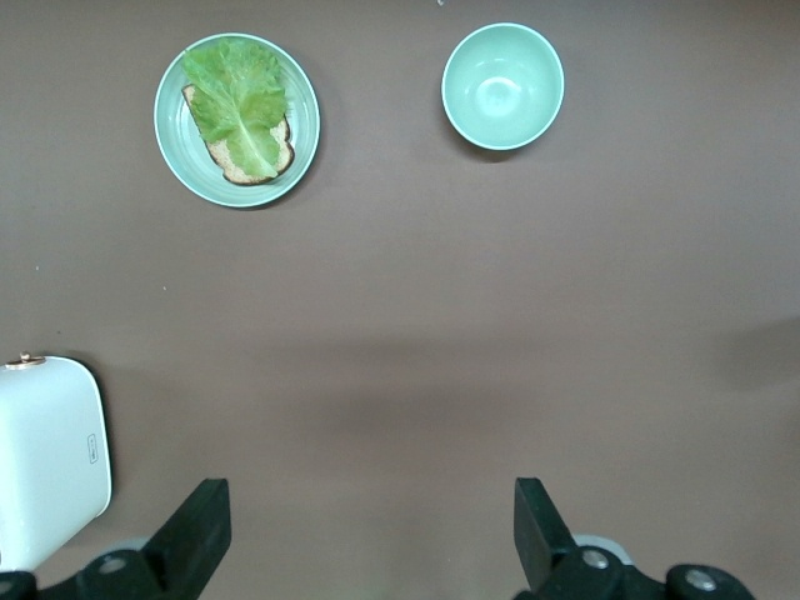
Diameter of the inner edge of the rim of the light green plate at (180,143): 19 centimeters
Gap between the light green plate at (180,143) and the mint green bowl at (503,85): 15 centimeters
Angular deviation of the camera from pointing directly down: 8°
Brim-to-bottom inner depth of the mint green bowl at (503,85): 4 centimeters
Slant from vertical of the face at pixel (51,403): 4°
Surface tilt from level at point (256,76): 19°
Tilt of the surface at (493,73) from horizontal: 13°
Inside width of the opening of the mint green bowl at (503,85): 13 centimeters
